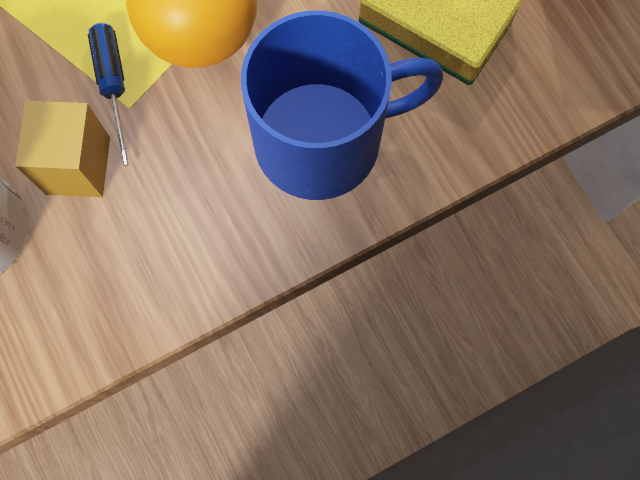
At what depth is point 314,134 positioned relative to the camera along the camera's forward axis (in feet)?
1.67

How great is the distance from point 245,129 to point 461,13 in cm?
15.8

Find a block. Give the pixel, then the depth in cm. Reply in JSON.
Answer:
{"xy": [63, 148], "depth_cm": 45.5}

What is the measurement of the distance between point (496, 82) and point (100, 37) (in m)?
0.26

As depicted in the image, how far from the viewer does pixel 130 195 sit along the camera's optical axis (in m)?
0.50

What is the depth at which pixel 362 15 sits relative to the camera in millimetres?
523

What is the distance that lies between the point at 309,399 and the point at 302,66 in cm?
65.9

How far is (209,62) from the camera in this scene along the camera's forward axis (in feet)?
1.62

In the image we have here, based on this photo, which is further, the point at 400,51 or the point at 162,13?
the point at 400,51

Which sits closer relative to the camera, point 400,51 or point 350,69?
point 350,69

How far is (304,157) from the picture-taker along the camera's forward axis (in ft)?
1.41

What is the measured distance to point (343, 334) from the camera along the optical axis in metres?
1.09

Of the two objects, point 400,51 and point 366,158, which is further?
point 400,51

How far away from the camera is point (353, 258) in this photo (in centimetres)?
49.4

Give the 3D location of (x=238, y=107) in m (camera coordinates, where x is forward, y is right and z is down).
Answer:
(0.519, -0.054, -0.087)

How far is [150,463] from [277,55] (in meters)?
0.73

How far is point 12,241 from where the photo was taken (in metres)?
0.47

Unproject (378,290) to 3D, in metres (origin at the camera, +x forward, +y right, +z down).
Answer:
(1.105, 0.082, 0.071)
